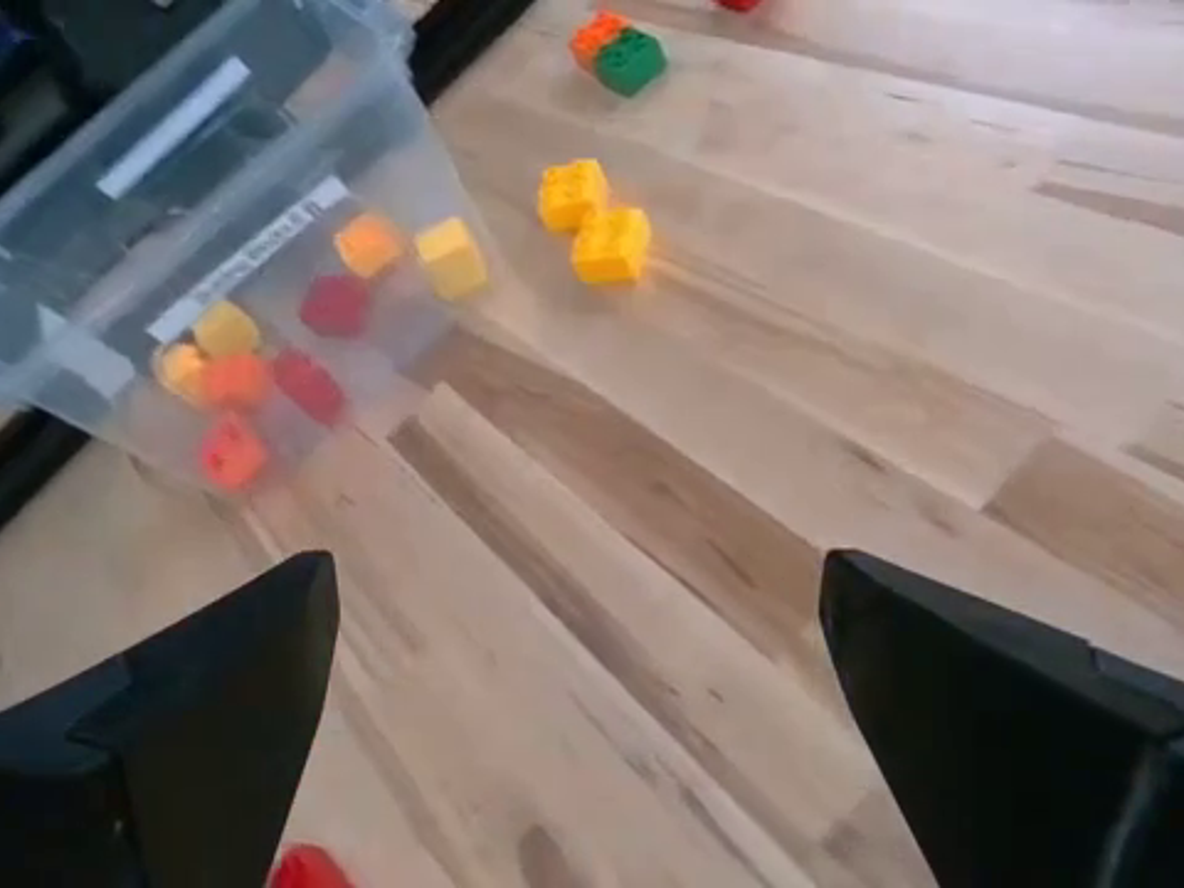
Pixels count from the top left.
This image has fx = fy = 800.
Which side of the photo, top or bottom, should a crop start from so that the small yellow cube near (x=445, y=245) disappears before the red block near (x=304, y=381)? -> top
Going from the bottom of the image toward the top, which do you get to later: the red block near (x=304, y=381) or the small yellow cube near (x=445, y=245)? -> the small yellow cube
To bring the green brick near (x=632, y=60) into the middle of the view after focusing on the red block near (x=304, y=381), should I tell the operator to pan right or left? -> right
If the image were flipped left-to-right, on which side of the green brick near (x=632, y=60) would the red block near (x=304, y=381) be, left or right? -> right
